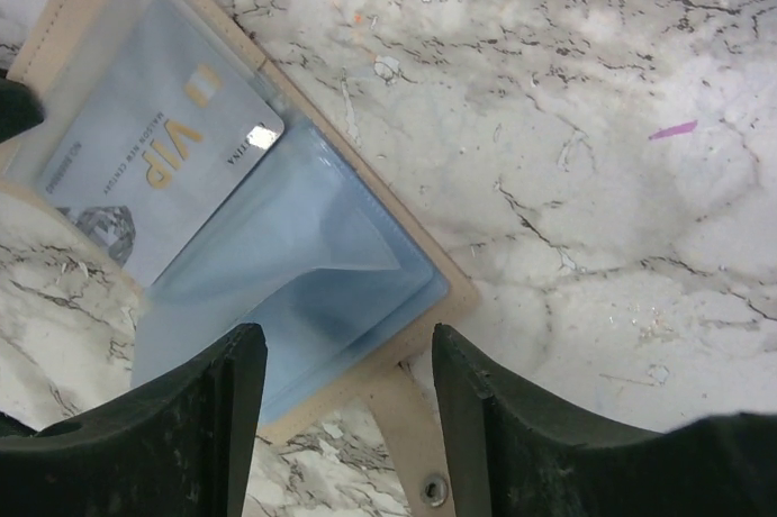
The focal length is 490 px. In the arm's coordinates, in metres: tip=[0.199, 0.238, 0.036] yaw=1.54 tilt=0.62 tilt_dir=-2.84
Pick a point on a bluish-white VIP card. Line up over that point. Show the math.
Bluish-white VIP card: pixel (177, 128)
Going straight down, the gripper lands at: (363, 308)
Gap right in the image ≈ -0.059 m
Gap up in the image ≈ 0.061 m
Image right, in the arm's axes = (cos(yaw), sin(yaw)) = (cos(1.54), sin(1.54)) = (0.031, 1.000)
Image up, in the arm's axes = (-sin(yaw), cos(yaw)) = (-1.000, 0.031)
Move = gap right × image right + gap up × image up = -0.059 × (0.031, 1.000) + 0.061 × (-1.000, 0.031) = (-0.063, -0.057) m
Target = tip + move = (0.199, 0.238) + (-0.063, -0.057) = (0.136, 0.181) m
Length of the move = √((-0.063)² + (-0.057)²) = 0.085 m
Lined up before the move (within 0.02 m)? 0.085 ≥ 0.02, so no
